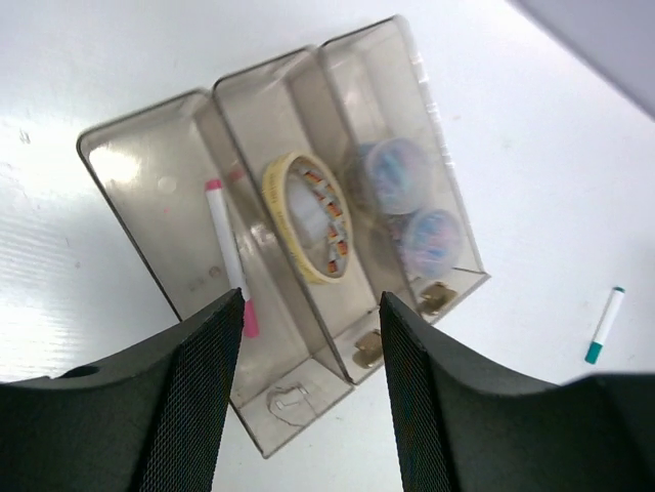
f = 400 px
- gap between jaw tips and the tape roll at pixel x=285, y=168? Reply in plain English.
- 0.149 m from the fingertips.
